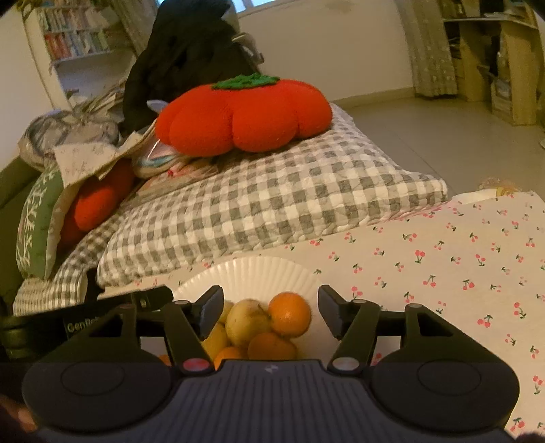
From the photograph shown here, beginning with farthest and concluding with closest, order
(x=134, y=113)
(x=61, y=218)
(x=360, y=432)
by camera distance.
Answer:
1. (x=134, y=113)
2. (x=61, y=218)
3. (x=360, y=432)

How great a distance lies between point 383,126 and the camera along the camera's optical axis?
4.753 feet

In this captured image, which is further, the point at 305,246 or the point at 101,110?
the point at 101,110

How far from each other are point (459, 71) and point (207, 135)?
210.8 cm

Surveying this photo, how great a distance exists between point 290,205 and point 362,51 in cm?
202.4

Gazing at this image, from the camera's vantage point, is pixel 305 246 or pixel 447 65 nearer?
pixel 305 246

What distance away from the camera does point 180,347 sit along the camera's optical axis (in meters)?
0.064

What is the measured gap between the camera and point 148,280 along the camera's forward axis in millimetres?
379

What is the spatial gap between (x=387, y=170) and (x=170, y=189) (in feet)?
1.273

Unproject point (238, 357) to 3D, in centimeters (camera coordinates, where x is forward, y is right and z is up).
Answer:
(18.7, -2.6, -10.2)

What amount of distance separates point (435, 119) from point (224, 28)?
54.68 inches

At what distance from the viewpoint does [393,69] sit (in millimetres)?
1613

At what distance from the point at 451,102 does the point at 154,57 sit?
82.21 inches

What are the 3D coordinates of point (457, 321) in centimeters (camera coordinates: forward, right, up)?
(17.4, 17.1, -8.2)

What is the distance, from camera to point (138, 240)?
14.97 inches

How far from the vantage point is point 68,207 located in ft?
1.524

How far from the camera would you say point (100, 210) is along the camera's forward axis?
51.3 cm

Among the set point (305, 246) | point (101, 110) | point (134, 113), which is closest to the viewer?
point (305, 246)

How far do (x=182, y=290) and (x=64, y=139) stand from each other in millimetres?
953

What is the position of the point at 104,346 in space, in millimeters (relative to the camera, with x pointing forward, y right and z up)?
(55, -47, -32)

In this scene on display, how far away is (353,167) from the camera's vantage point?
0.322m

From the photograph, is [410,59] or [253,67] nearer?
[253,67]

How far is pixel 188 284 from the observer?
28.0 centimetres
